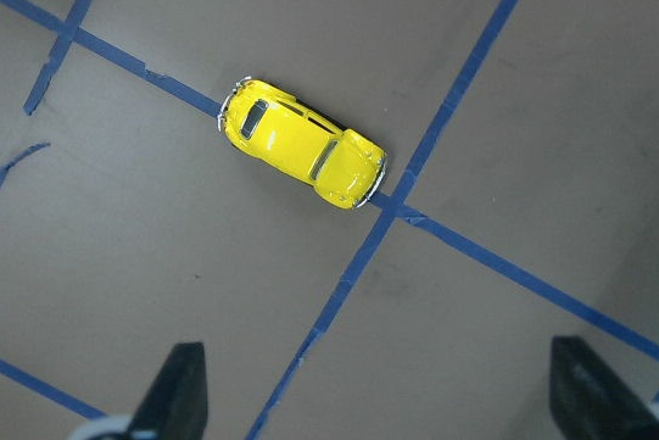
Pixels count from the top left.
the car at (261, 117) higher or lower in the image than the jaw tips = higher
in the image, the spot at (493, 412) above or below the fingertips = below
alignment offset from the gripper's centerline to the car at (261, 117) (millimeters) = 57 left, then 55 up
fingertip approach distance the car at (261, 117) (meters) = 0.197
